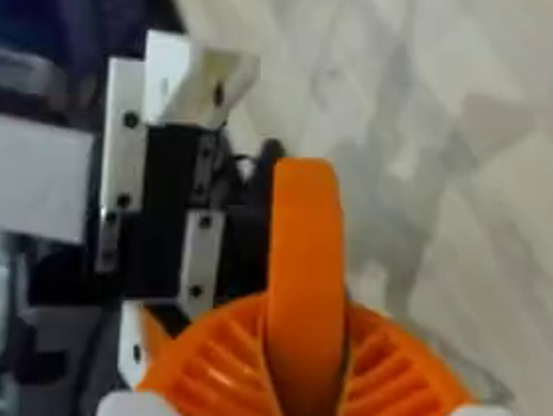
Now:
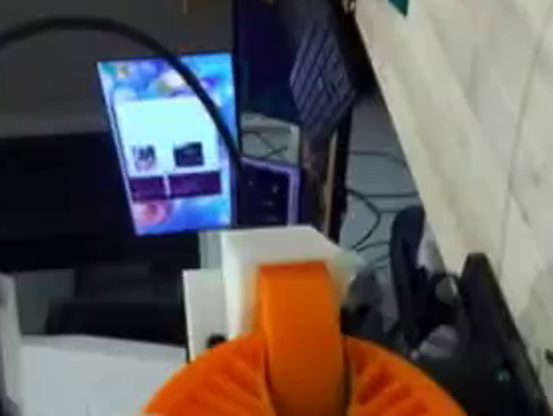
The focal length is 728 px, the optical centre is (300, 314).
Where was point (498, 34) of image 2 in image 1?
out of view
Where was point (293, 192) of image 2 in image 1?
hidden
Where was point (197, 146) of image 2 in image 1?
out of view
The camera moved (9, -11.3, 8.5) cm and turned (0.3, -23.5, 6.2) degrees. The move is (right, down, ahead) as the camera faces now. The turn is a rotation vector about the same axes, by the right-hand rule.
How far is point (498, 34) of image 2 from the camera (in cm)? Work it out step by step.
Match in image 1: out of view, so can't triangulate
Estimated depth ≈ 44.7 cm
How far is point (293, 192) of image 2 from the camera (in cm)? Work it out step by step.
Match in image 1: hidden, so can't triangulate
Estimated depth ≈ 208.0 cm
